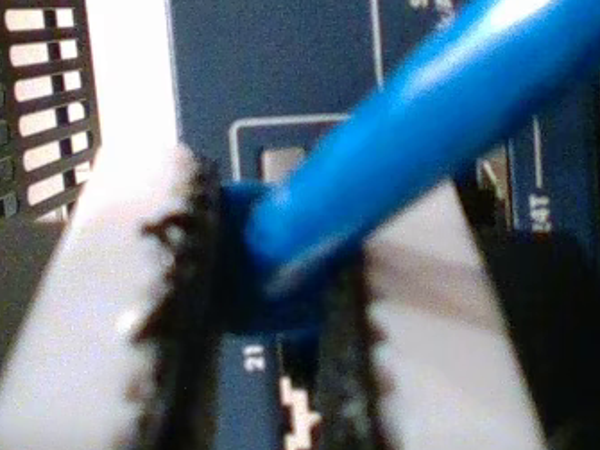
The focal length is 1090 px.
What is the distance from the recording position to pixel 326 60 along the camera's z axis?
0.116 metres

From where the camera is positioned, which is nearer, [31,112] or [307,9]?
[307,9]

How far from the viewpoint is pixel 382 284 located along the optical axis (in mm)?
82

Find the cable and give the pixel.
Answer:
(525,6)

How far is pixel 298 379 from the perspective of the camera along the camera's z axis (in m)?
0.123

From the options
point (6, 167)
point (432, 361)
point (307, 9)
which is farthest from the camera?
point (6, 167)

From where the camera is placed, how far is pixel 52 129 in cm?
51.4

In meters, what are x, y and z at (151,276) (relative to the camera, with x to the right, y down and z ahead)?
(-0.011, 0.004, 0.082)

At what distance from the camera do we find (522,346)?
0.246ft

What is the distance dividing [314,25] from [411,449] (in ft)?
0.200

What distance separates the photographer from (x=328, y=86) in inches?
4.60

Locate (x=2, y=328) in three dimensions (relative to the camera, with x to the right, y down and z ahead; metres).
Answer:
(-0.020, 0.007, 0.076)

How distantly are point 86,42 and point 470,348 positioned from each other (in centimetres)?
51.3

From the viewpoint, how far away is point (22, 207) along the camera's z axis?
0.464 m

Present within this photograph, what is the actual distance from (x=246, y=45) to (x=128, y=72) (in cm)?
56.7

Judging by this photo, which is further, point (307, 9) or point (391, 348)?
point (307, 9)

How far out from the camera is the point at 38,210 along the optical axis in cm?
49.1
